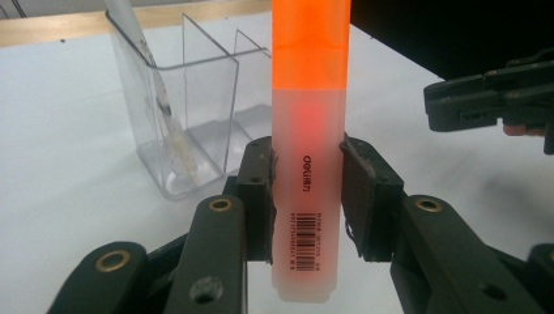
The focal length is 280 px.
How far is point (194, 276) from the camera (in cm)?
5.1
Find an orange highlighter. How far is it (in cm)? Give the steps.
Location: (310, 21)
Edge pixels: (275, 151), (340, 151)
Size in pixels = 340 - 275 = 65 px
True size ≈ 2.1 cm
Depth = focal length × true size / size in pixels = 280 × 2.1 / 65 = 9.0 cm
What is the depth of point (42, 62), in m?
0.261
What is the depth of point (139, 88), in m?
0.145
